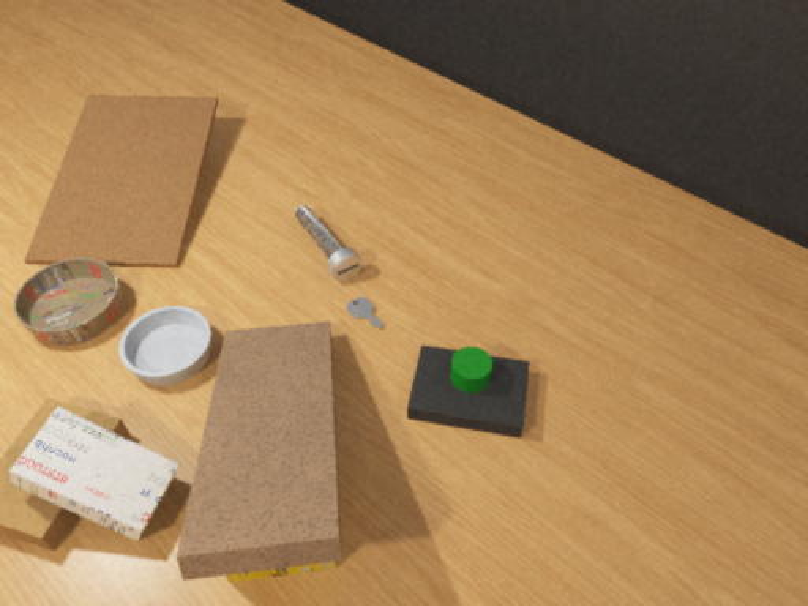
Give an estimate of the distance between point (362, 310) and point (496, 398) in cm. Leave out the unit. 14.3
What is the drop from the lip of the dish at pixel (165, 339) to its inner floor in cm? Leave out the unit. 1.5
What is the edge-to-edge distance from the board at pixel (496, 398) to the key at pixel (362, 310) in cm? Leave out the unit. 4.3
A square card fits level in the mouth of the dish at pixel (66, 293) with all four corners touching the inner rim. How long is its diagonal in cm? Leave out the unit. 7.8
